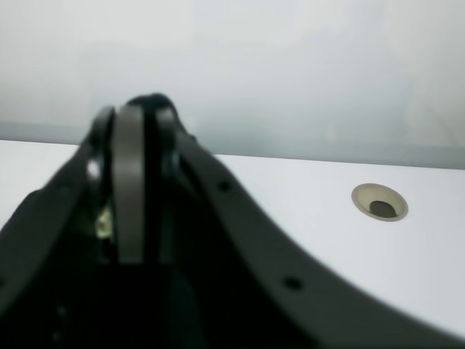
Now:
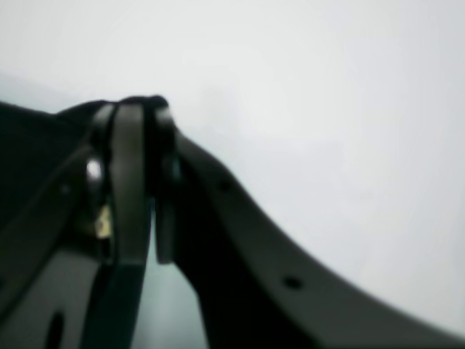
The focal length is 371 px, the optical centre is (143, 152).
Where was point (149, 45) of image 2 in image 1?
out of view
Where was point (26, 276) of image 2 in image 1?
on the gripper
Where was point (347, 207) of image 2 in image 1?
out of view
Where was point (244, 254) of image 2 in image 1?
on the gripper
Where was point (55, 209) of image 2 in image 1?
on the gripper
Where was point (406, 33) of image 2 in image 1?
out of view
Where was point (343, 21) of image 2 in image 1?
out of view
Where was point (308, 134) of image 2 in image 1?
out of view
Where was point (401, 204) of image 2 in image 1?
out of view
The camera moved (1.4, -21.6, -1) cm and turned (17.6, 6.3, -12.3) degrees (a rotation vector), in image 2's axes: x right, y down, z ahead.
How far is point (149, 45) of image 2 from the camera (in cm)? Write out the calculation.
Match in image 1: out of view, so can't triangulate
Depth by eye ≈ 46.1 cm
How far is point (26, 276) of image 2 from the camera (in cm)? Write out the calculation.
Match in image 1: it moves with the camera, so can't triangulate
Depth by eye ≈ 6.1 cm
